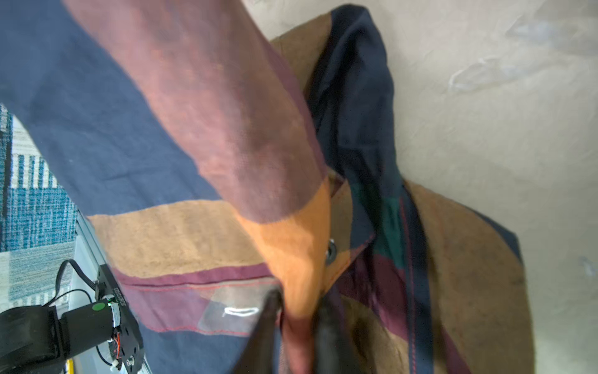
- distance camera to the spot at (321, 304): 0.083 m
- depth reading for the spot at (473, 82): 0.103 m
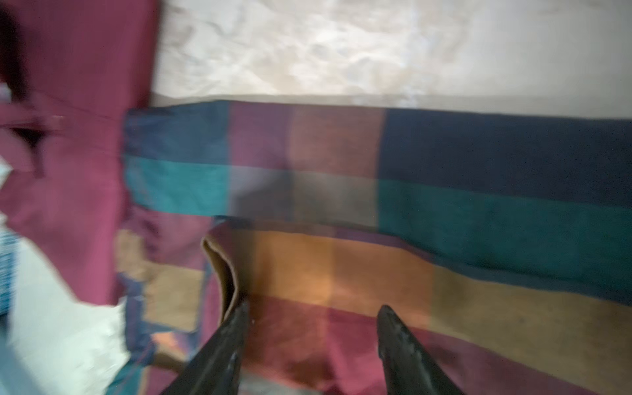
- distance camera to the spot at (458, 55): 0.108 m
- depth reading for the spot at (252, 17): 0.150 m
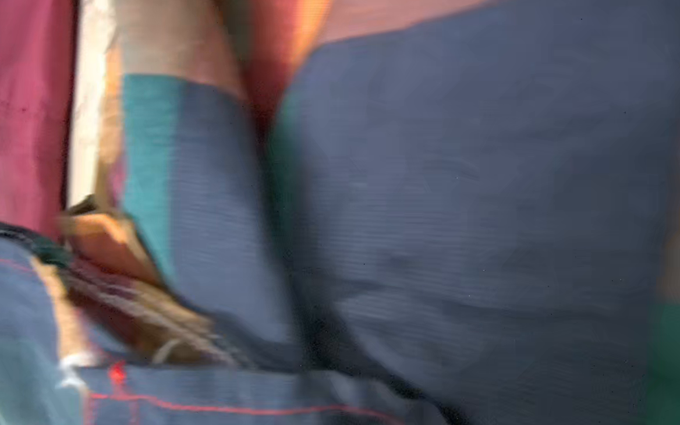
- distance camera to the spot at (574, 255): 0.070 m
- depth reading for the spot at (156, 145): 0.113 m
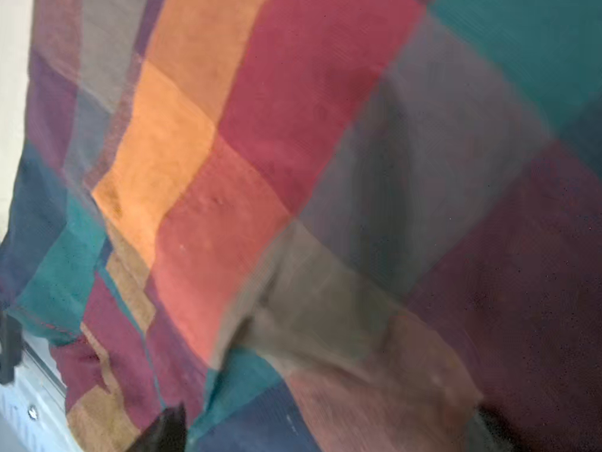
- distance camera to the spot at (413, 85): 0.075 m
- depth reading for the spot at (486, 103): 0.070 m
